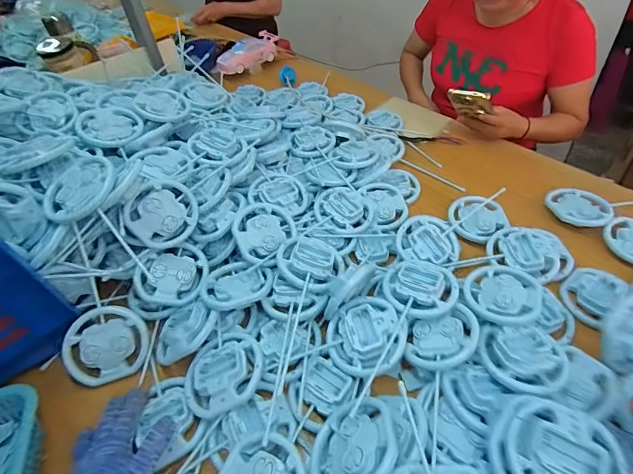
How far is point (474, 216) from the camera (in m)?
0.661
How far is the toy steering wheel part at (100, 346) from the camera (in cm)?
52.0
